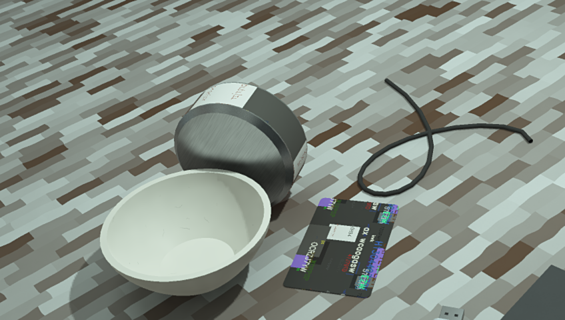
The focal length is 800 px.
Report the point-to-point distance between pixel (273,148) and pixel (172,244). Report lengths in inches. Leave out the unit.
3.6
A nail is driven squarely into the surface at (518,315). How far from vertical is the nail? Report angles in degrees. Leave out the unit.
0
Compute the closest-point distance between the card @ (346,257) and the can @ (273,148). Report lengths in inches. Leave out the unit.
0.9
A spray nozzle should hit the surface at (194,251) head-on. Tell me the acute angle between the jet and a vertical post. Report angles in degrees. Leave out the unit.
0
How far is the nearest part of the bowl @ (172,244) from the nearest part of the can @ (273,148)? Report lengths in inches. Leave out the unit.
0.2
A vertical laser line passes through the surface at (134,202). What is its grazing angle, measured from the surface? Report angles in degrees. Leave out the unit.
16
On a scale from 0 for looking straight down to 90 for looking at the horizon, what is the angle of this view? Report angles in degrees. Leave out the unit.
55
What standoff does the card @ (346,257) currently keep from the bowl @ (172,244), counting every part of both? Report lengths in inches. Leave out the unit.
1.0
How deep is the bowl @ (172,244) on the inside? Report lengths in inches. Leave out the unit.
1.4
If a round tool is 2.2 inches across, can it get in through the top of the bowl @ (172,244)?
yes
